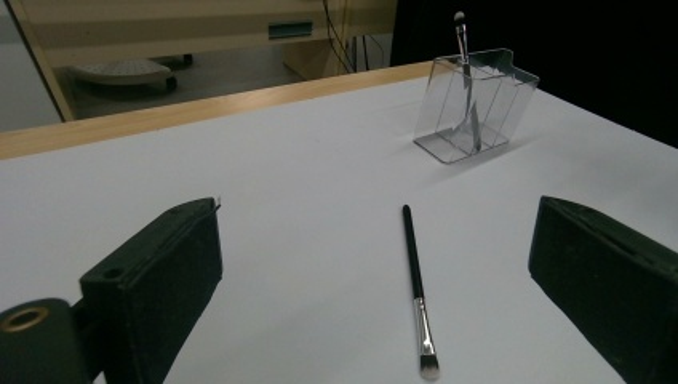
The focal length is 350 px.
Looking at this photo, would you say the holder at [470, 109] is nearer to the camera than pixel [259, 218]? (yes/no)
No
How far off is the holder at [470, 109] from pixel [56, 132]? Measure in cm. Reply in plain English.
Just about 46 cm.
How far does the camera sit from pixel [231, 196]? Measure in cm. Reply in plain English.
Maybe 32 cm.
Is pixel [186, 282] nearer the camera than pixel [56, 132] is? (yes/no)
Yes
